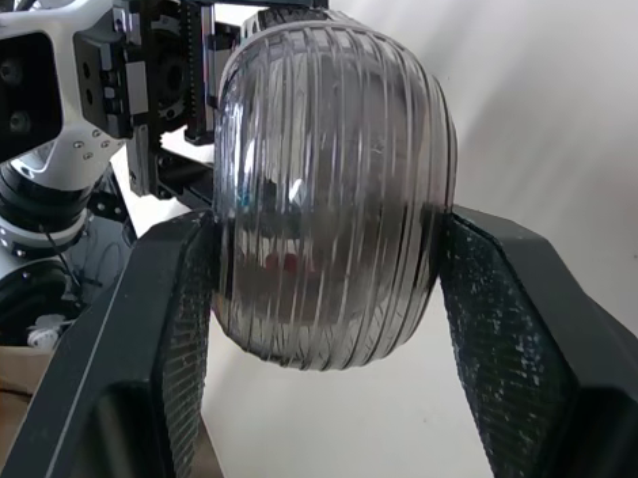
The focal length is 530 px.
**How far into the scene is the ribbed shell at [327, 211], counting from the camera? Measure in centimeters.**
8.5

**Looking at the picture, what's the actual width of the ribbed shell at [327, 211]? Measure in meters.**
0.042

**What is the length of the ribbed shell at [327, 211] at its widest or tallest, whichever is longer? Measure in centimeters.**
6.6

